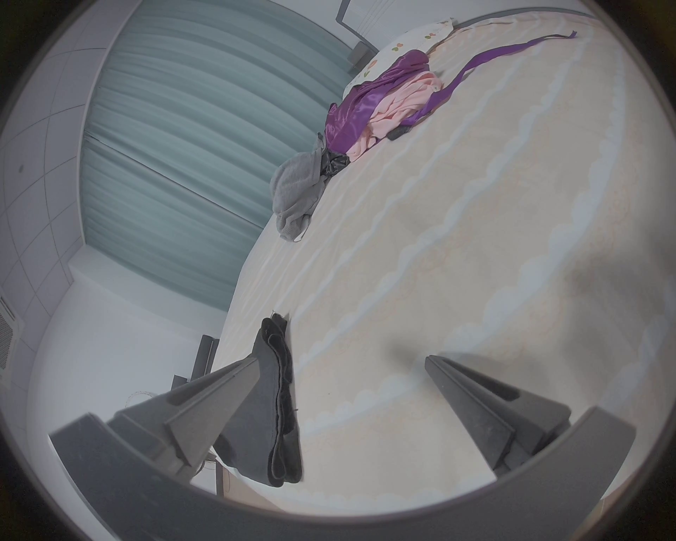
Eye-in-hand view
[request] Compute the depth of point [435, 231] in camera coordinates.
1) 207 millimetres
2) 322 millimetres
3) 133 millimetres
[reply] 3
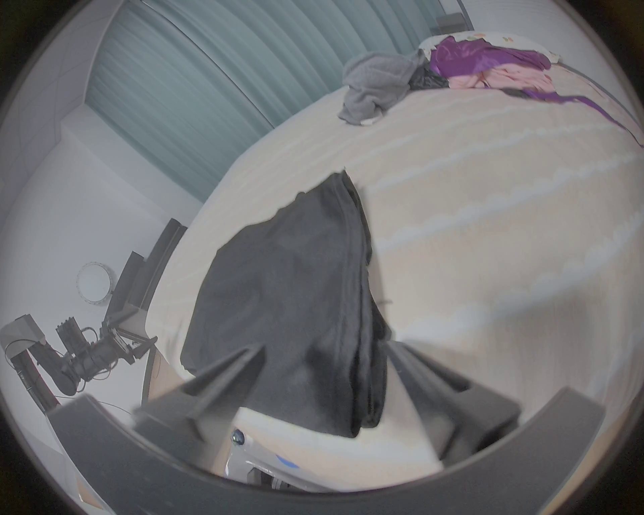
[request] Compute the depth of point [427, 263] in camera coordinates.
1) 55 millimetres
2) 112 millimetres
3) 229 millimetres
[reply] 2
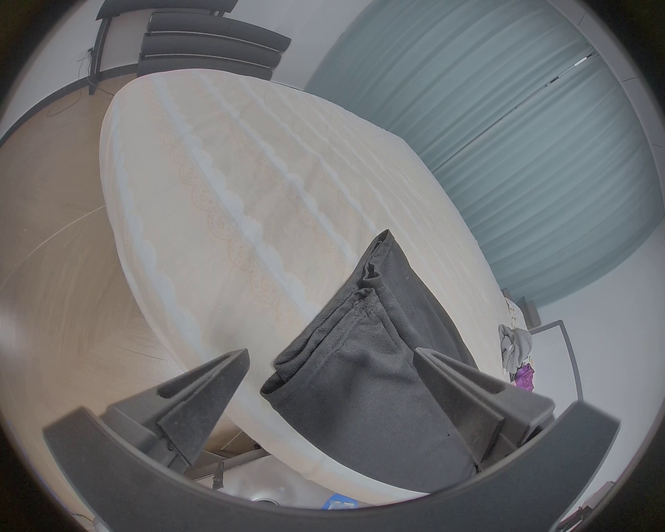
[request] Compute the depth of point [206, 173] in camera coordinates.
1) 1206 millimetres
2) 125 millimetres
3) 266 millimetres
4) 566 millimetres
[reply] 2
